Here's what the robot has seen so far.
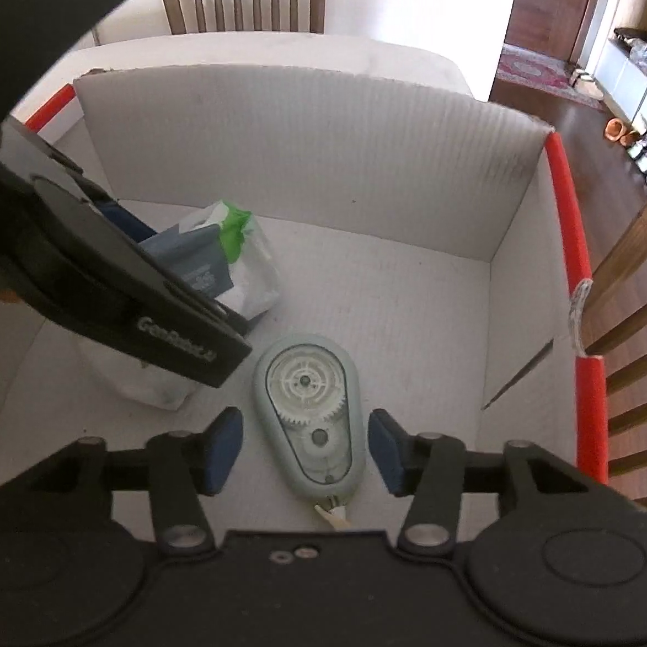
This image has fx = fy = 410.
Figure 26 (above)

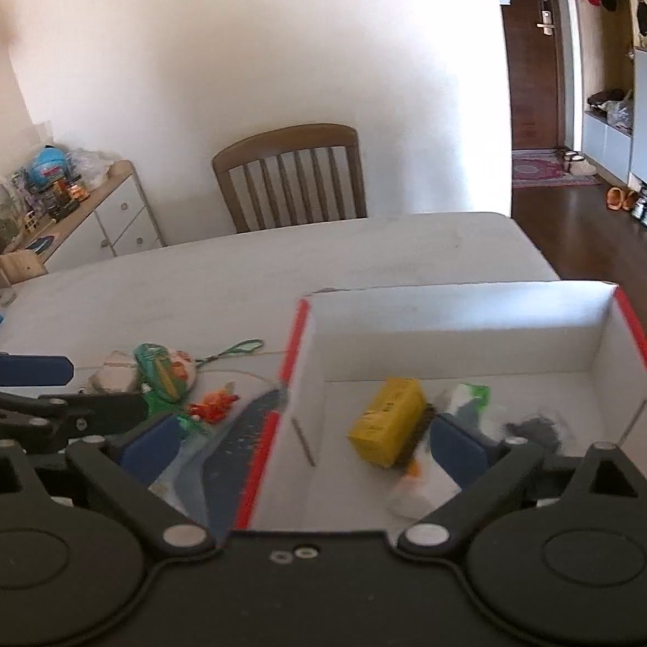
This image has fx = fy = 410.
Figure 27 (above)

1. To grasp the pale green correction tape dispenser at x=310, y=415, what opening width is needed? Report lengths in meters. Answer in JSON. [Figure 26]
{"answer_m": 0.045}
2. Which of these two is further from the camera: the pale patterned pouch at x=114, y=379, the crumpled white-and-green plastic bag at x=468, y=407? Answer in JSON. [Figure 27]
{"answer": "pale patterned pouch"}
